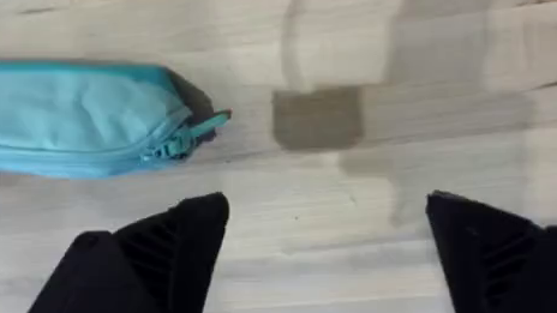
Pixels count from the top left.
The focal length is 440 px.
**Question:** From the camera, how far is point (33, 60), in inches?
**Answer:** 14.4in

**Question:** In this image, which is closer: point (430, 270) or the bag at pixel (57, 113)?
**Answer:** The bag at pixel (57, 113)

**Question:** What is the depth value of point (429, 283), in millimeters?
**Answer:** 375mm

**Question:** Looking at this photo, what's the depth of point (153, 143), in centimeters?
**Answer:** 30.0cm

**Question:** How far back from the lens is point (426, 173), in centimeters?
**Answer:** 34.5cm

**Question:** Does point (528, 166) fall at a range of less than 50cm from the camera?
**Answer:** Yep

